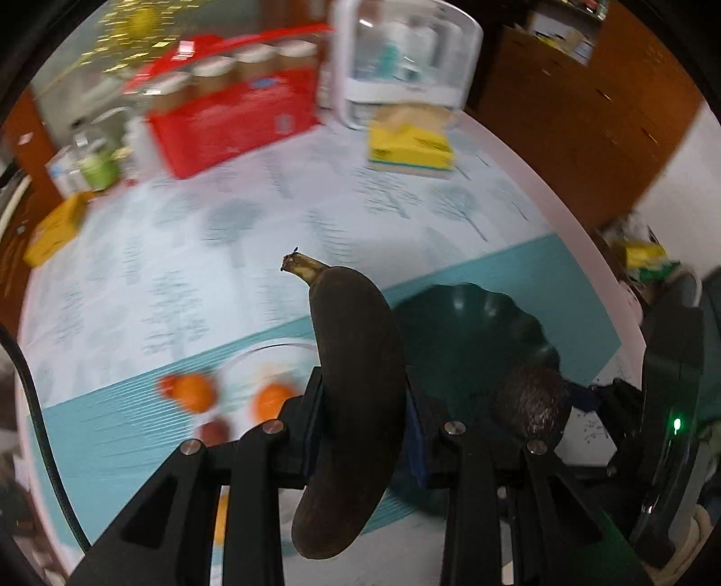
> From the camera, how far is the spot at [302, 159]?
0.399 metres
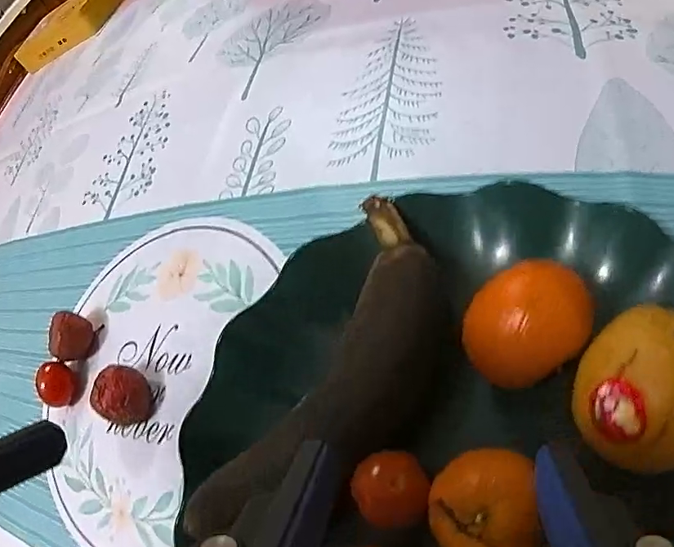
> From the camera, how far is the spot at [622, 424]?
0.114 metres
